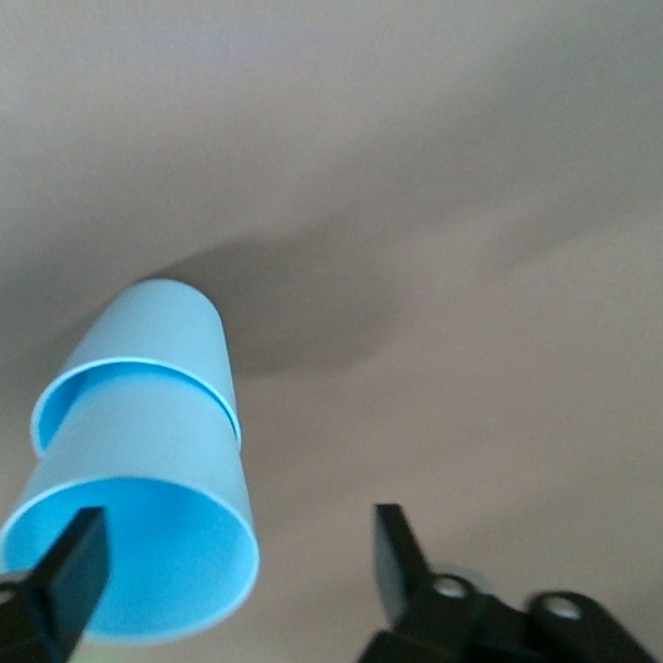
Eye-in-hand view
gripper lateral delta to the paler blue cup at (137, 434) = 3.1cm left
